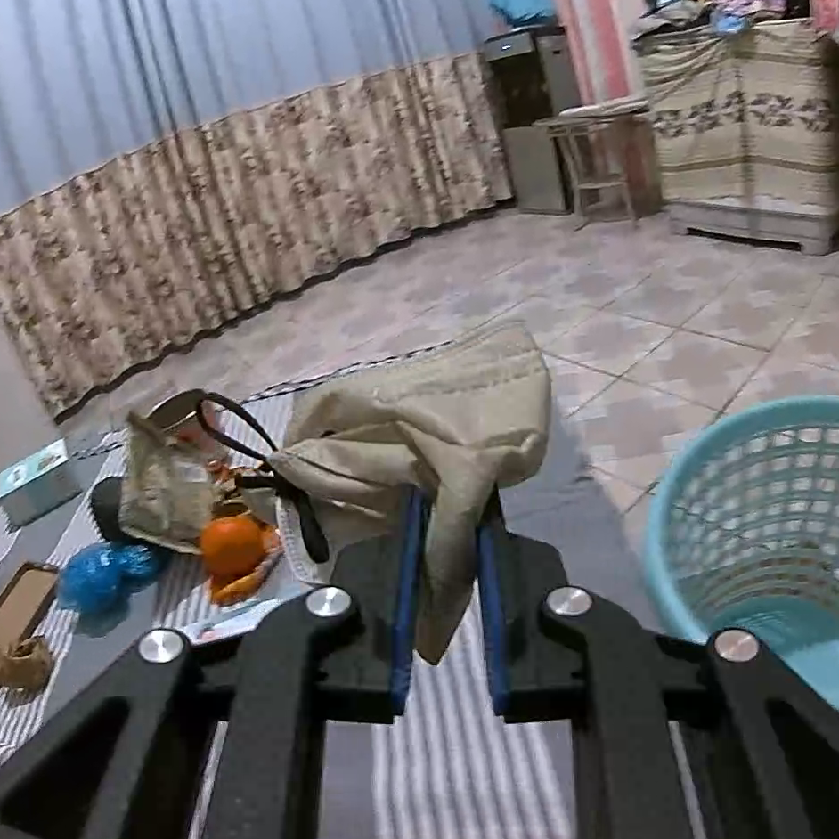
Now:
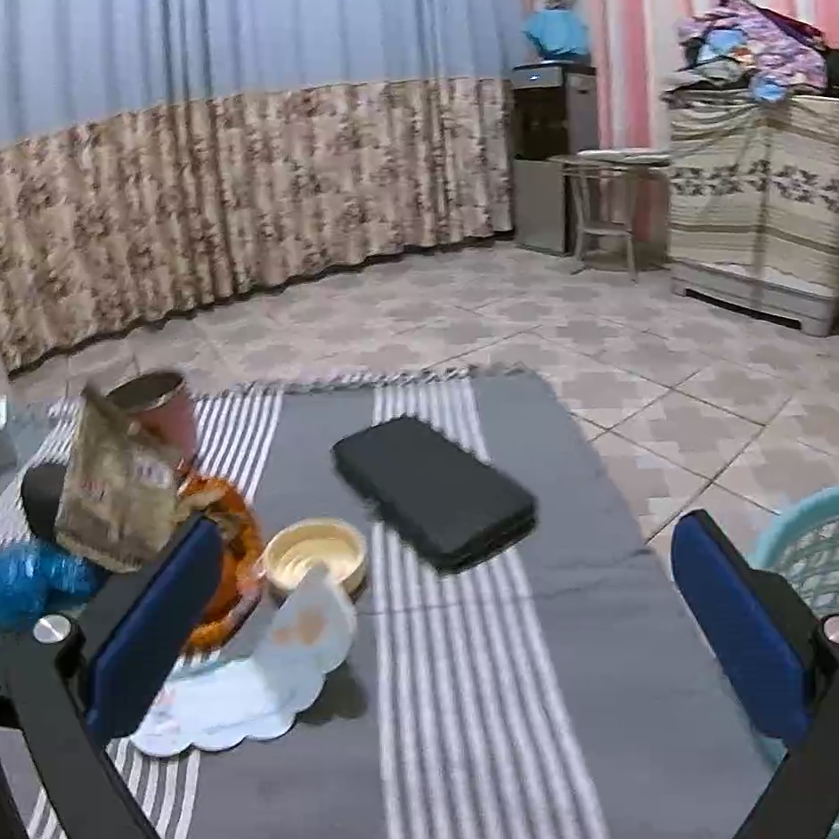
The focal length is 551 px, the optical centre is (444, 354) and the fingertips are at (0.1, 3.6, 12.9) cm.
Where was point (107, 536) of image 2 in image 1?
[160, 525]
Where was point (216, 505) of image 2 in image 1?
[241, 487]
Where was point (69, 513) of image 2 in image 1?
[129, 511]
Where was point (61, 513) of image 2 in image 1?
[124, 511]
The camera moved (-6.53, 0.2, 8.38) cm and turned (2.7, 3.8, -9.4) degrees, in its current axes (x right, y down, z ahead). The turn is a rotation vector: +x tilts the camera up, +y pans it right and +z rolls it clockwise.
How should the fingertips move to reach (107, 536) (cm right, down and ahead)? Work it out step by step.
In image 1: (160, 525)
Lens distortion: too large to triangulate
Depth by eye ≈ 26.1 cm
Right of the camera ≈ -19.4 cm
Down from the camera ≈ 10.5 cm
Offset = (right, down, depth) - fingertips = (-19.4, 10.5, 26.1) - (0.1, 3.6, 12.9) = (-19.5, 6.9, 13.2) cm
If I closed now, would that point be between the fingertips? no
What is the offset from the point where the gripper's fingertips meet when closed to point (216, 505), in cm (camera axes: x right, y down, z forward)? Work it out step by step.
In image 1: (241, 487)
Lens distortion: large, but it has little effect on this depth
With the camera's turn undone = (241, 487) rotated by (-2.7, -3.8, 9.4) degrees = (174, 479)
Disparity in x = 174 - 216 = -42 px
Pixels from centre = 174 - 444 = -270 px
Depth = (focal length * move right - pixels from centre * move ahead) / disparity = (551 * (-6.53) - (-270) * 8.38) / (-42) = (-3598.03 - (-2262.6)) / (-42) = -1335.43 / (-42) = 31.8 cm
Right of the camera ≈ -14.4 cm
Down from the camera ≈ 9.6 cm
Offset = (right, down, depth) - fingertips = (-14.4, 9.6, 31.8) - (0.1, 3.6, 12.9) = (-14.5, 6.0, 18.9) cm
If I closed now, would that point be between the fingertips? no
